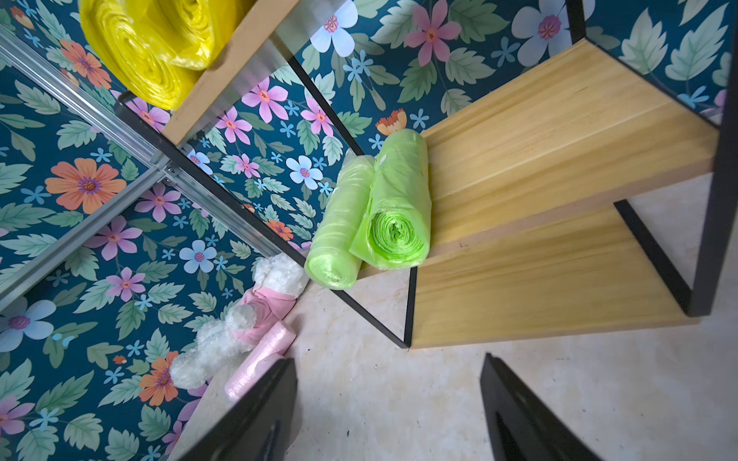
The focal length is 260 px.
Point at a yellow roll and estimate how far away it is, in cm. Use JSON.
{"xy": [160, 82], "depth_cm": 15.2}
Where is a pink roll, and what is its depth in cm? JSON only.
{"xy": [278, 340], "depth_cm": 49.6}
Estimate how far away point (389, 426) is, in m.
0.314
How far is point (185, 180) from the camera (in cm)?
70.1
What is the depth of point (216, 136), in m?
0.584
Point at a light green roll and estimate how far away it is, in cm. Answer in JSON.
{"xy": [390, 244], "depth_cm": 20.6}
